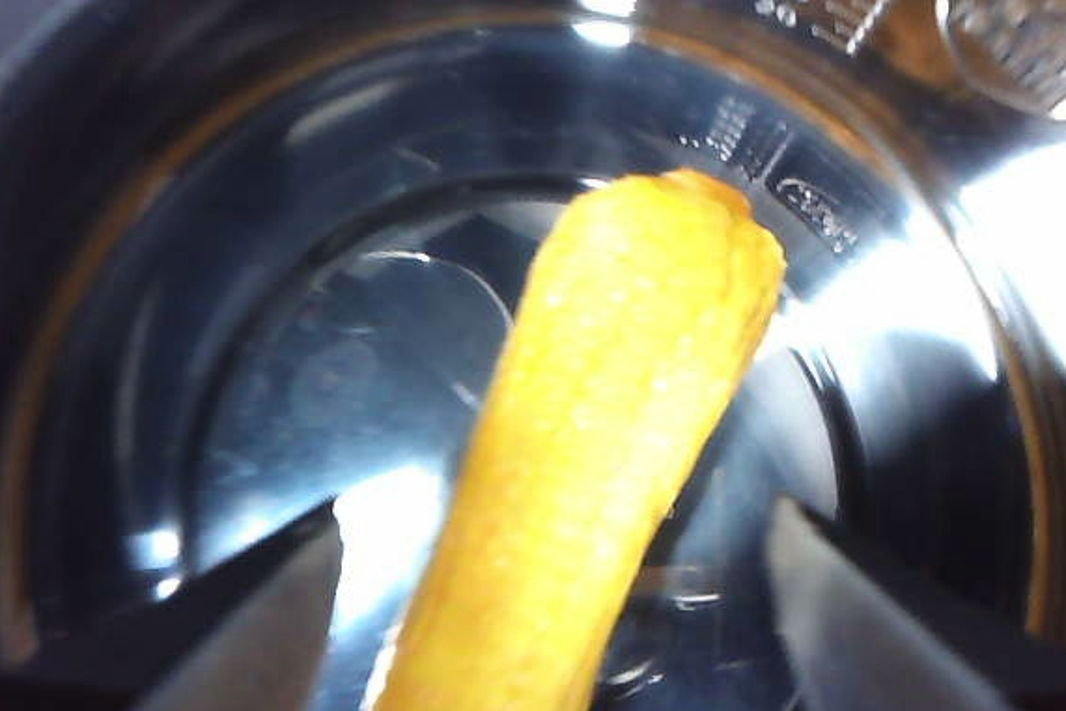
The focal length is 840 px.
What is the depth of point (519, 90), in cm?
15.8
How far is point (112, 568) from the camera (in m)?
0.159
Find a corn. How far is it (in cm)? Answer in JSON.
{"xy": [575, 504], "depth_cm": 12.2}
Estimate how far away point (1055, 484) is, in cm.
13.5
